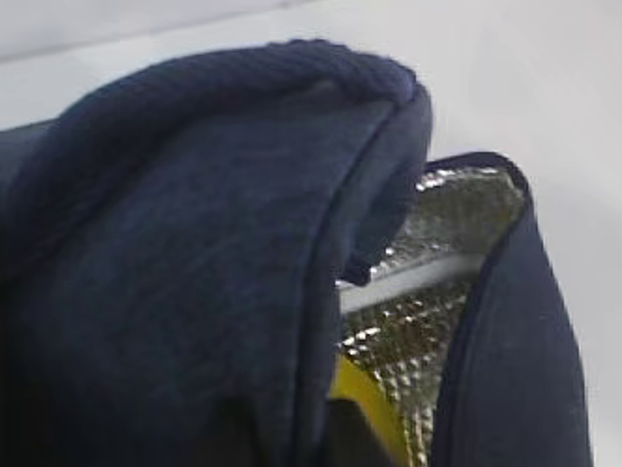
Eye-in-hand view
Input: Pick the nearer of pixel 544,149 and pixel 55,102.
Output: pixel 55,102
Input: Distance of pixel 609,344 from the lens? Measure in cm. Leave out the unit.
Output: 50.3
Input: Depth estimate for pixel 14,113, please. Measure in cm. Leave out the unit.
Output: 37.4
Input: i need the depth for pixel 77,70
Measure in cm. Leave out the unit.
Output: 39.8
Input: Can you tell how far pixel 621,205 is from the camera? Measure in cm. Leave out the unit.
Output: 55.6
